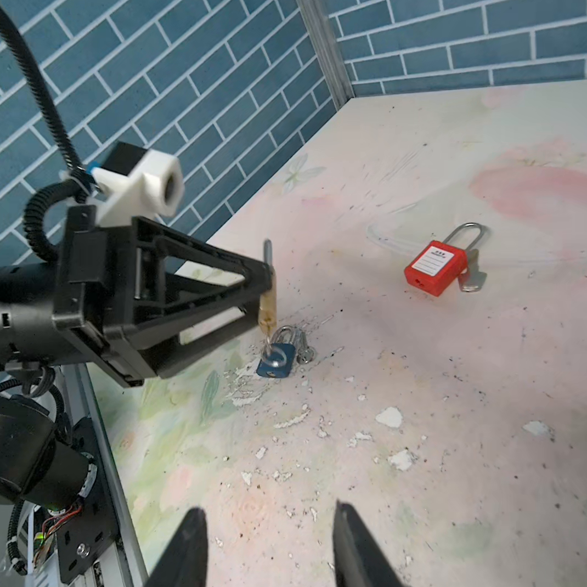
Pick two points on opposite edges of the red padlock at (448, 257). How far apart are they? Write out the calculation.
True size ≈ 4.1 cm
Endpoints: (432, 241), (463, 272)
Apparent size = √((463 - 432)² + (272 - 241)²) = 44 px
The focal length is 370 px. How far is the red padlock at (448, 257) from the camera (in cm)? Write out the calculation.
Depth = focal length · true size / apparent size = 370 · 4.1 / 44 = 34.5 cm
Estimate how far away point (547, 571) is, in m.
0.216
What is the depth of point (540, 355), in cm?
28.7
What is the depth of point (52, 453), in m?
0.402
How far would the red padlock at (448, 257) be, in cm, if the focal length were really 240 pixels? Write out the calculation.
Depth = focal length · true size / apparent size = 240 · 4.1 / 44 = 22.4 cm
